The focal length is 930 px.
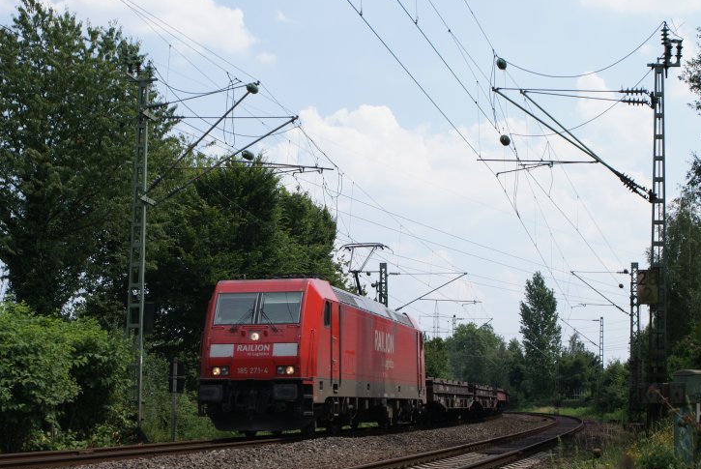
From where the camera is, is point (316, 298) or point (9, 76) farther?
point (9, 76)

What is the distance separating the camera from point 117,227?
120ft

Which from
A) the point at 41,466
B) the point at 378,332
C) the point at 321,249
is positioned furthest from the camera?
the point at 321,249

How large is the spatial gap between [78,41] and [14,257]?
28.9 ft

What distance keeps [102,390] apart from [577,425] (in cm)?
2267

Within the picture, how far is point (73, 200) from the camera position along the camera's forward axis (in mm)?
35680

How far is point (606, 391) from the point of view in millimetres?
64445

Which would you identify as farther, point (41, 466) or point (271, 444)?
point (271, 444)

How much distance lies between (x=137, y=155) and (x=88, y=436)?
22.9ft

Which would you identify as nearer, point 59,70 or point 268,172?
point 59,70

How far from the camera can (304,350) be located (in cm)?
1978

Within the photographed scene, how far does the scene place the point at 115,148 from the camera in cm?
3518

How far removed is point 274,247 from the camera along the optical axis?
42.0m

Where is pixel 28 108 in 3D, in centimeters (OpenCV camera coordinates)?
(-1209, -472, 3482)

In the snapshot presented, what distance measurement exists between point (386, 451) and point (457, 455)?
4.85 feet

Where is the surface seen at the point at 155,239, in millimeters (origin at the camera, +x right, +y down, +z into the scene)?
(-7892, 196, 37443)

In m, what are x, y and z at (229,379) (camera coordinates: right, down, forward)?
(-2.63, 3.16, 20.14)

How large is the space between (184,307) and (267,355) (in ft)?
68.2

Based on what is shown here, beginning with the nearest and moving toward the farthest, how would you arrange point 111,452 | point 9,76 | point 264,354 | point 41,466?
point 41,466 < point 111,452 < point 264,354 < point 9,76

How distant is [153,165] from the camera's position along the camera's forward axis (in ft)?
124

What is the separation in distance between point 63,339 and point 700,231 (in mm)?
49130

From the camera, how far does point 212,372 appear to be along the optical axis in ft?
66.7

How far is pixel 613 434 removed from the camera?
72.1 ft
